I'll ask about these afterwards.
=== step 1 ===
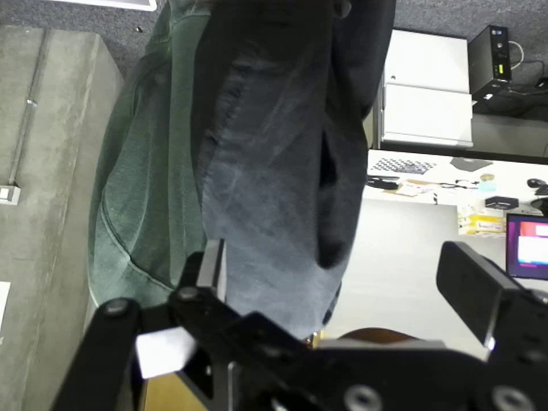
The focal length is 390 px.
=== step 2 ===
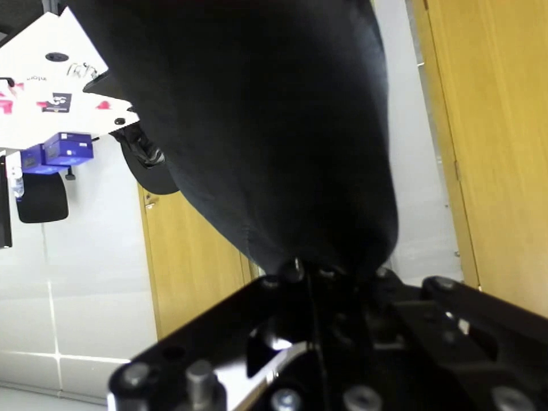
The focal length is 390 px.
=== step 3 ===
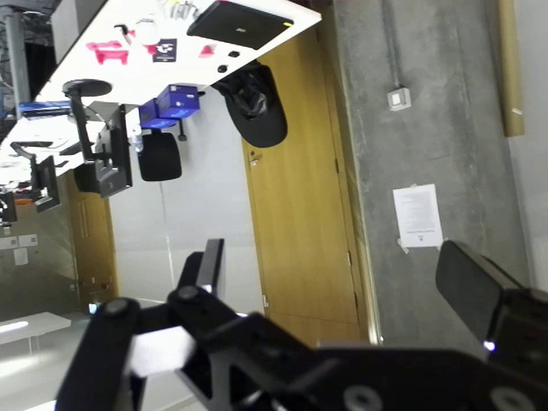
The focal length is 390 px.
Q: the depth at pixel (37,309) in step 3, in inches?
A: 258.8
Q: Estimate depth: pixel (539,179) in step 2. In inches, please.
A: 78.0
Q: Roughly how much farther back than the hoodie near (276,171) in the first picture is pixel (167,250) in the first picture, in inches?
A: 9.4
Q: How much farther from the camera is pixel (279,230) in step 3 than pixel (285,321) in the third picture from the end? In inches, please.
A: 119.9
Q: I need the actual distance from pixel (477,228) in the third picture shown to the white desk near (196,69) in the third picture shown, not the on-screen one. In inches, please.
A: 58.4
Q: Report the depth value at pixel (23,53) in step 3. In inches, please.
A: 93.9
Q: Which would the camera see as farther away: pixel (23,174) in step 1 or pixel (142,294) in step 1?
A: pixel (23,174) in step 1
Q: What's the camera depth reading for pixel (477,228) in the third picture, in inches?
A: 70.0
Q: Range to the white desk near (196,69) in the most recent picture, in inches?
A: 73.3
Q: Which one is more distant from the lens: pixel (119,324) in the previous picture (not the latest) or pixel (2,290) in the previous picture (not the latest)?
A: pixel (2,290) in the previous picture (not the latest)
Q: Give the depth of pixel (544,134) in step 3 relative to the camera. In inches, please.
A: 80.1
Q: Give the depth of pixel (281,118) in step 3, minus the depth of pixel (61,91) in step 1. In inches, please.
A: 13.4
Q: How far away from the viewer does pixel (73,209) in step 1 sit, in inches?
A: 80.3
